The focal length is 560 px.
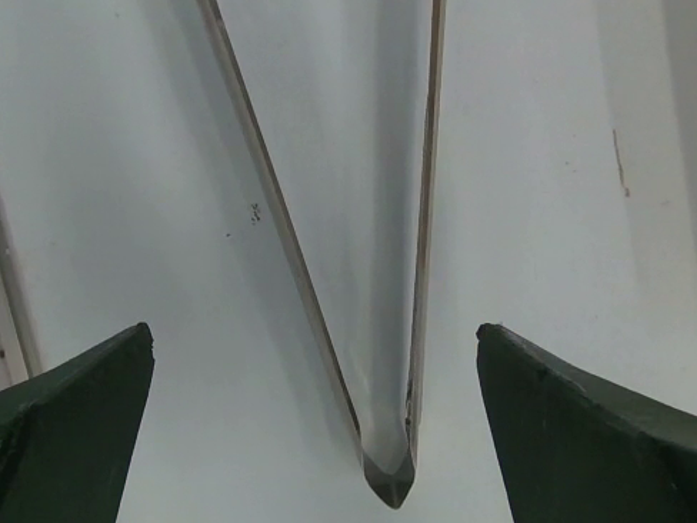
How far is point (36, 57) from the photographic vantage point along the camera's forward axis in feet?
0.714

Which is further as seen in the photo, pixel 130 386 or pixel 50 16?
pixel 50 16

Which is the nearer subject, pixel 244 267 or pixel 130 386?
pixel 130 386

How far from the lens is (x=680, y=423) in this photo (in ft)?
0.280

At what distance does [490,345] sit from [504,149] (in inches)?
3.94

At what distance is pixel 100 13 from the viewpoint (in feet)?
0.706

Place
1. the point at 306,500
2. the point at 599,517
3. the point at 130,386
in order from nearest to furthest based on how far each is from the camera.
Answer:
the point at 599,517, the point at 130,386, the point at 306,500

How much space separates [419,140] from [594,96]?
0.066m

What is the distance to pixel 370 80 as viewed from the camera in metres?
0.214

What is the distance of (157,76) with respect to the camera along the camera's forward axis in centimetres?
21.7

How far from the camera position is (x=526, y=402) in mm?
117

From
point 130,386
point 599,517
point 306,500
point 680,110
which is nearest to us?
point 599,517

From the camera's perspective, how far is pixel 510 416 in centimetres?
12.6

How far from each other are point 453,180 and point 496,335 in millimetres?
92

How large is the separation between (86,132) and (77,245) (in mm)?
46

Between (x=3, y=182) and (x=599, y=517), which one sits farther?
(x=3, y=182)

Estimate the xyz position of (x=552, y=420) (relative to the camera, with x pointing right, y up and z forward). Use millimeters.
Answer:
(38, -29, 104)

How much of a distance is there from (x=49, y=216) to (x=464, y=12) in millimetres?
183

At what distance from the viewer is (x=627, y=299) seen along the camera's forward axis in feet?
0.716

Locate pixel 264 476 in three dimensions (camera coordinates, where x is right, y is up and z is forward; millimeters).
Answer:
(-35, -91, 231)

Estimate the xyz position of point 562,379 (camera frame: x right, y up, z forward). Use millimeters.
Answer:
(40, -22, 105)

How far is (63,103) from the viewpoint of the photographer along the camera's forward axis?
219mm

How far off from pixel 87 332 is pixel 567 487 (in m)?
0.197
